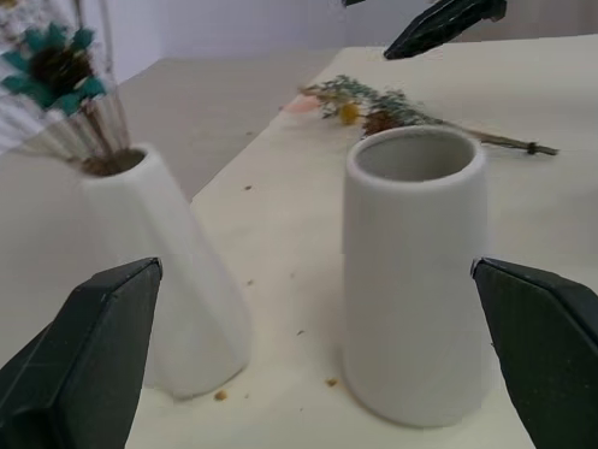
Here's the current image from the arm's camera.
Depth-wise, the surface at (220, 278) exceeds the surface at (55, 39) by 68 mm.
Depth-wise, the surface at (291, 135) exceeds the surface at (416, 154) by 334 mm.
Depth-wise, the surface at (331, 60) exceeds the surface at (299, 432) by 527 mm.
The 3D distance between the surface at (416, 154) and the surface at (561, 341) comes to 154 mm.
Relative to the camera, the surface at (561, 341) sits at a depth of 73 mm.
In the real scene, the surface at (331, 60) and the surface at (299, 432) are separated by 646 mm, point to point.
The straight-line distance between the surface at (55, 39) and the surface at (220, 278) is 137 mm.
